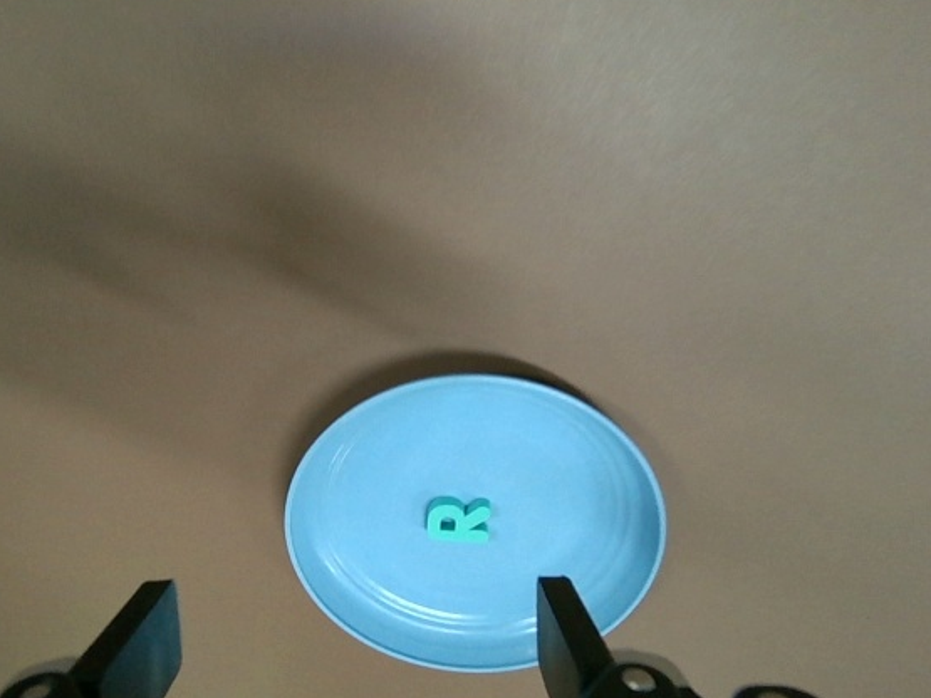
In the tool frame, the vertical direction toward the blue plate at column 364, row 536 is down.
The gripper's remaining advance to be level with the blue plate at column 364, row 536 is 19.6 cm.
